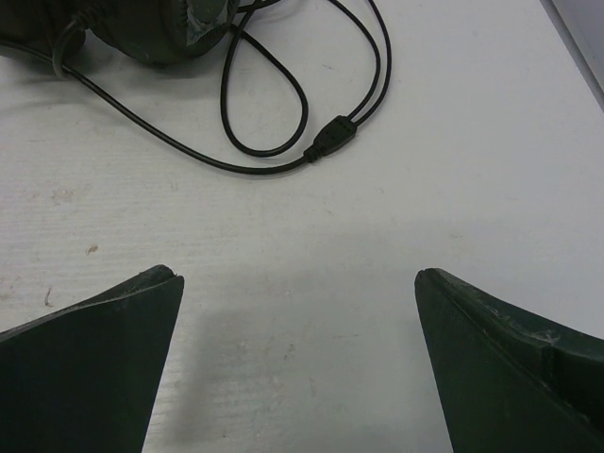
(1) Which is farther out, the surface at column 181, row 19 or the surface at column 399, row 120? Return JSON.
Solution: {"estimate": "surface at column 399, row 120"}
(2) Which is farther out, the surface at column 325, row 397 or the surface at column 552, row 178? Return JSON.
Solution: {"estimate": "surface at column 552, row 178"}
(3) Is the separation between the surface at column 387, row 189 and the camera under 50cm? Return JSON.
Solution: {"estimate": true}
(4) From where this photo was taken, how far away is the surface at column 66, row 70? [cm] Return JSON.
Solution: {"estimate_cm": 21.9}
